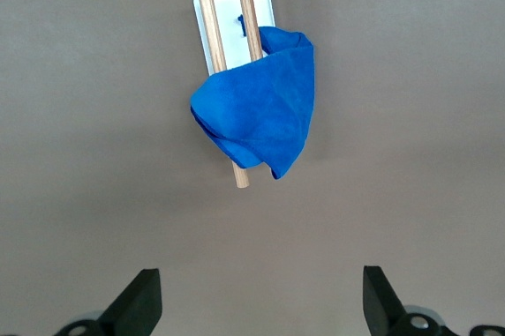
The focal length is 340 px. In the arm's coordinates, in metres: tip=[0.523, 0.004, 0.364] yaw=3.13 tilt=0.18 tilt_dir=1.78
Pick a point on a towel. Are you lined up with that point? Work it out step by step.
Towel: pixel (260, 109)
Going straight down, the gripper lands at: (267, 145)
Offset right in the image ≈ -0.006 m
Offset up in the image ≈ 0.040 m
Image right, in the arm's axes = (cos(yaw), sin(yaw)) = (cos(3.13), sin(3.13)) = (-1.000, 0.012)
Image up, in the arm's axes = (-sin(yaw), cos(yaw)) = (-0.012, -1.000)
Move = offset right × image right + offset up × image up = -0.006 × (-1.000, 0.012) + 0.040 × (-0.012, -1.000) = (0.006, -0.040) m
Goal = tip + move = (0.523, 0.004) + (0.006, -0.040) = (0.529, -0.036) m
Length of the move = √(0.006² + (-0.040)²) = 0.040 m
Lined up (within 0.02 m)? 0.040 ≥ 0.02, so no
